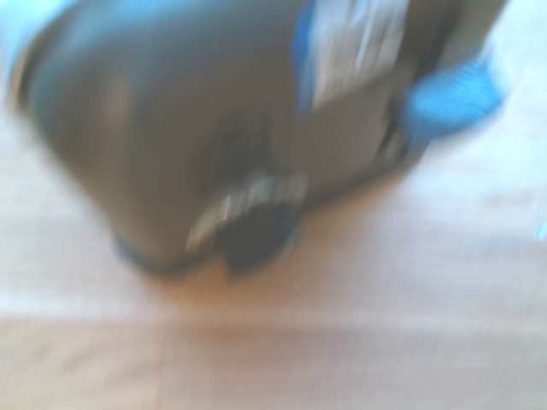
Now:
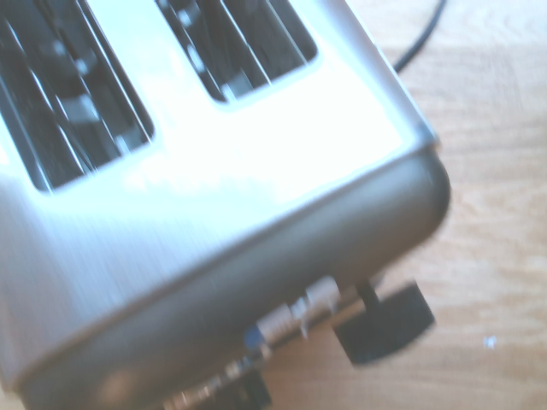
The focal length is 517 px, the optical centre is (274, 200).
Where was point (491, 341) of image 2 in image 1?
[542, 233]
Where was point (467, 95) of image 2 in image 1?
out of view
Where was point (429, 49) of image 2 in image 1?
out of view
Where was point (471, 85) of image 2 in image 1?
out of view
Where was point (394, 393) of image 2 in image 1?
[430, 279]
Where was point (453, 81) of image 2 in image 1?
out of view
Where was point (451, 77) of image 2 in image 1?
out of view
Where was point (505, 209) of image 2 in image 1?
out of view
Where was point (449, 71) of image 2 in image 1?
out of view
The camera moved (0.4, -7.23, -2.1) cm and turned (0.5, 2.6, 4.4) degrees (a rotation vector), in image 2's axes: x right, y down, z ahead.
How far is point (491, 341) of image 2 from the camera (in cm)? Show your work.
Match in image 1: (542, 233)
Lens distortion: small
With the camera's turn undone = (542, 233) rotated by (-0.5, -2.6, -4.4) degrees = (515, 217)
Parallax in y = 217 - 341 = -124 px
Pixels from centre = 217 - 200 = 17 px
Depth = (focal length * move down - pixels from centre * move ahead) / parallax = (517 * (-7.23) - 17 * (-2.1)) / (-124) = (-3737.91 - (-35.7)) / (-124) = -3702.21 / (-124) = 29.9 cm
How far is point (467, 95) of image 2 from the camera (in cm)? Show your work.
Match in image 1: out of view, so can't triangulate
Depth by eye ~ 34.4 cm
